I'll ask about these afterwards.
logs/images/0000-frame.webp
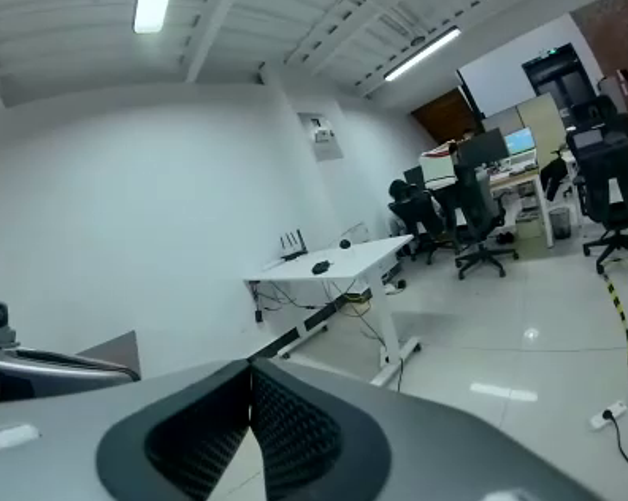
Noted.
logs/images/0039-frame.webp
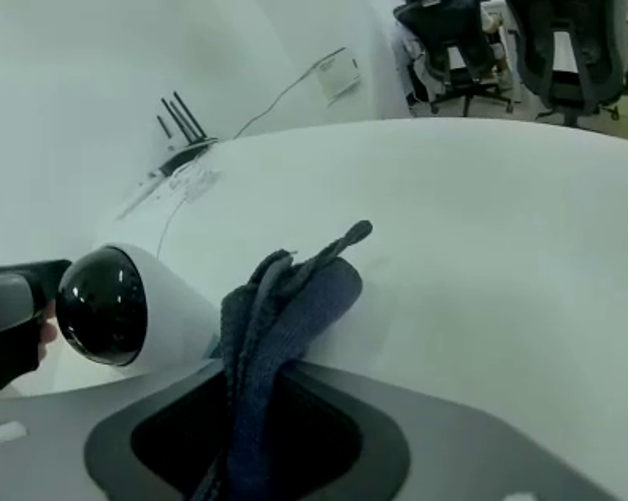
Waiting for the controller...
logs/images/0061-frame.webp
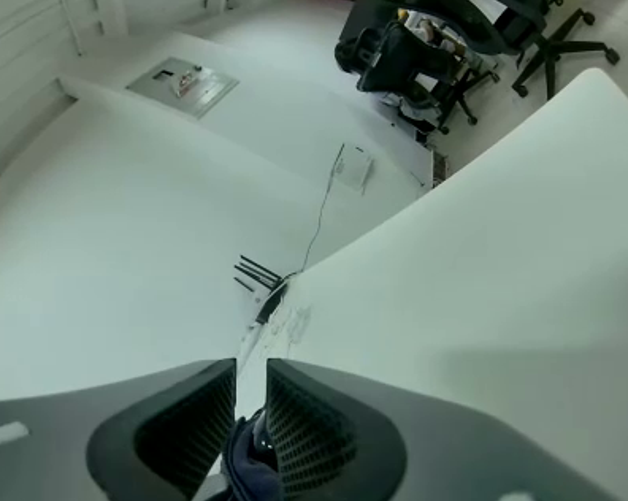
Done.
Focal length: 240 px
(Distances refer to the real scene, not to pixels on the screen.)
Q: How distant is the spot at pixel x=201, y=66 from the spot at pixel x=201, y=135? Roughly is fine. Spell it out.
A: sixty-five centimetres
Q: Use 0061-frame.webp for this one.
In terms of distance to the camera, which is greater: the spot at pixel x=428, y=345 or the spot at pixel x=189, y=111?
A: the spot at pixel x=189, y=111
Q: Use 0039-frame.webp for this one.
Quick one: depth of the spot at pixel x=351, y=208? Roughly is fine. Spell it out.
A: twenty-two centimetres
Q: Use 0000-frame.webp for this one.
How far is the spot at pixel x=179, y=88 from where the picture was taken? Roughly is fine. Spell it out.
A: one hundred seventy centimetres
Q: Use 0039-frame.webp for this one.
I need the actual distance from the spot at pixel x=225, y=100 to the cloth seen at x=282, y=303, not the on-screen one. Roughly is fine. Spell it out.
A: one hundred fourteen centimetres
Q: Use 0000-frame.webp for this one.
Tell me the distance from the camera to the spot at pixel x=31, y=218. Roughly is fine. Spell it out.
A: eighty-seven centimetres
